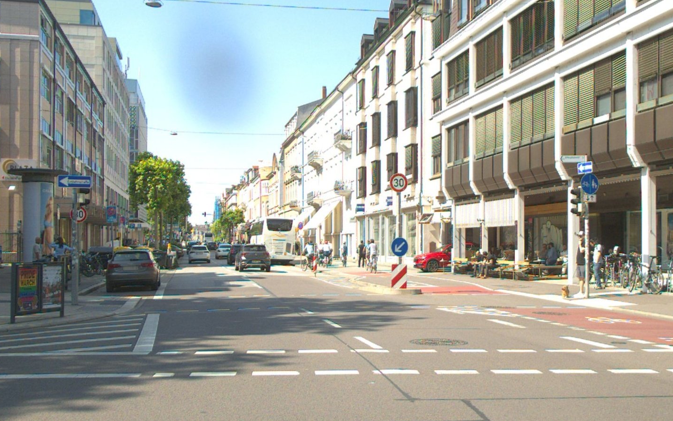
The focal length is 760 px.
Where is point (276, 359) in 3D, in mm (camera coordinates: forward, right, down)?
(9605, -754, 1788)

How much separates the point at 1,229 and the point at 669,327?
46.5 m

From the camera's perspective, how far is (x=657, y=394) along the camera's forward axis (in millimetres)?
7251

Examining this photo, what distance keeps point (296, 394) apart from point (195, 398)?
0.96m

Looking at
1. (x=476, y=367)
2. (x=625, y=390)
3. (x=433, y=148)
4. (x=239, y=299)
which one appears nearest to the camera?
(x=625, y=390)

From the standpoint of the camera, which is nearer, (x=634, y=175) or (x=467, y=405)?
(x=467, y=405)

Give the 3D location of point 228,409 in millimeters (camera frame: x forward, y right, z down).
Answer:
(6816, -974, 1703)

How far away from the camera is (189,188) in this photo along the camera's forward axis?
54.2 metres

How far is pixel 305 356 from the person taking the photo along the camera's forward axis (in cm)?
984

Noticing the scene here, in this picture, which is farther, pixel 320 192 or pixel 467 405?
pixel 320 192

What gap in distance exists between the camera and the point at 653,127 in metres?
22.1

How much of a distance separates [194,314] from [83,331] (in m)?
3.79

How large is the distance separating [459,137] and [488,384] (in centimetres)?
3268

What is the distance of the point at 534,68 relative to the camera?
95.6 feet

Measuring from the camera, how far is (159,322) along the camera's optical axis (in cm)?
1511

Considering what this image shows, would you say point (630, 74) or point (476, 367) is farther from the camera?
point (630, 74)

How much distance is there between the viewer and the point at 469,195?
3890 centimetres

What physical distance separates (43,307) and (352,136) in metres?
49.3

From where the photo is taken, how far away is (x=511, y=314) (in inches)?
649

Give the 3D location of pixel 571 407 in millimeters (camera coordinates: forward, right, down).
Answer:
(6747, 2121, 1688)

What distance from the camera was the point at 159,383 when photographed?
8026 millimetres

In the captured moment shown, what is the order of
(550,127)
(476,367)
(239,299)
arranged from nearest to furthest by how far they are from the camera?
(476,367) → (239,299) → (550,127)

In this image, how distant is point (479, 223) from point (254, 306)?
2041 centimetres
